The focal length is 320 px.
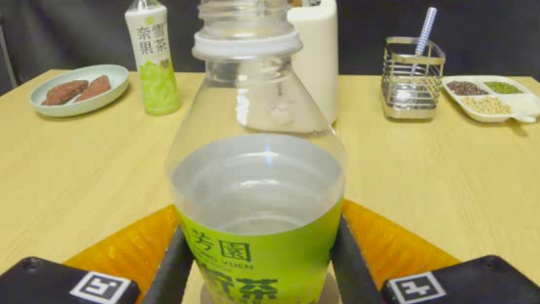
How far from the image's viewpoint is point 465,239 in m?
0.229

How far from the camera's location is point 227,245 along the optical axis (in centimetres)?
10.1

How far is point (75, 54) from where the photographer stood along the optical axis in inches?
27.10

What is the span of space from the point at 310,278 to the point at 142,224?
0.075m

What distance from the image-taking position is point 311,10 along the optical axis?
0.304 meters

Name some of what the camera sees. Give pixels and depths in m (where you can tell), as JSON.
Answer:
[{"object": "white holder", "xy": [316, 49], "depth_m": 0.319}, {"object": "wire basket", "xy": [412, 81]}, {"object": "plate", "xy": [79, 90], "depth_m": 0.537}, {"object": "wooden table", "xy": [22, 181], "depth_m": 0.317}, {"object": "small capped green-label bottle", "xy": [153, 52], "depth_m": 0.394}, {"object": "clear bottle", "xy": [257, 210]}]

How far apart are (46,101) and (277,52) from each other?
0.572m

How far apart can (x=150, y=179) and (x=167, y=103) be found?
16.7cm

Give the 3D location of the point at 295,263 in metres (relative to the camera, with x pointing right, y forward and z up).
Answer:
(0.009, 0.109, -0.048)

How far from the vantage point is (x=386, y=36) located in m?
0.557

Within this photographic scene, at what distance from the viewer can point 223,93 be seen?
0.318 ft

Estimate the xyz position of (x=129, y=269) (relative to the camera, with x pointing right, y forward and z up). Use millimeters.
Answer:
(-47, 95, -50)

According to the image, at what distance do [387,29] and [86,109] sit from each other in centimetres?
58.9

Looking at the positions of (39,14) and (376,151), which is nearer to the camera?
(376,151)

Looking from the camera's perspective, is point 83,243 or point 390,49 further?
point 390,49

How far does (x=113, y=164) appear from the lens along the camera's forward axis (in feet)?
1.185

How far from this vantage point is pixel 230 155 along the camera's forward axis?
0.096 m

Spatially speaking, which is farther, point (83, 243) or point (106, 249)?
point (83, 243)
